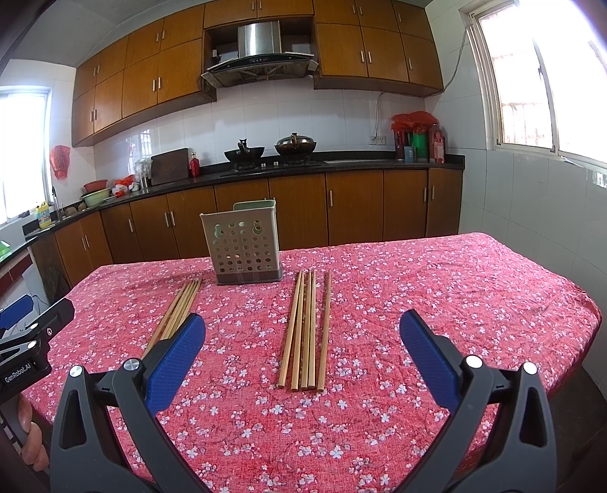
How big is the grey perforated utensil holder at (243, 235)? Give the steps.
True size: about 15.5 cm
Opposite edges: (237, 203), (245, 283)
Apparent size = sqrt((245 - 237)^2 + (283 - 203)^2) = 80 px
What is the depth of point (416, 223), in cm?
166.6
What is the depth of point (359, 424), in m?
0.169
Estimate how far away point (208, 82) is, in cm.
145.9
